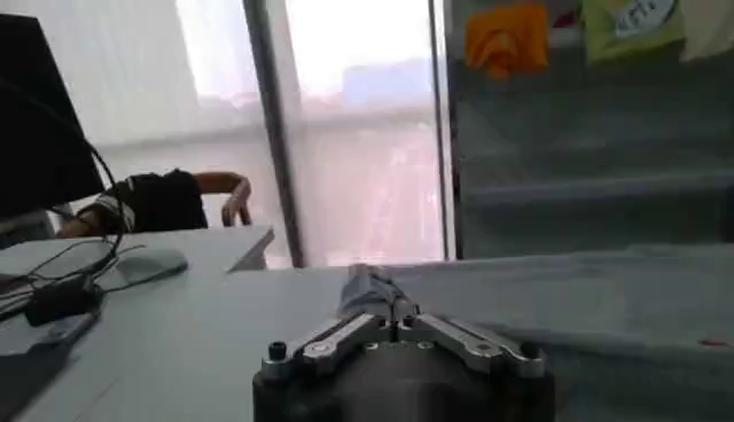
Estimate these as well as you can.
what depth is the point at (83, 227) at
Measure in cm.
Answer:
127 cm
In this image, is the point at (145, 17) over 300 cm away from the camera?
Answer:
no
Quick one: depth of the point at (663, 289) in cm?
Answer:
37 cm
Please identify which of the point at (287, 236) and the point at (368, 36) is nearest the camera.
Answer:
the point at (368, 36)
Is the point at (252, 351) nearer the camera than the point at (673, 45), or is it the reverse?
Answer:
the point at (252, 351)
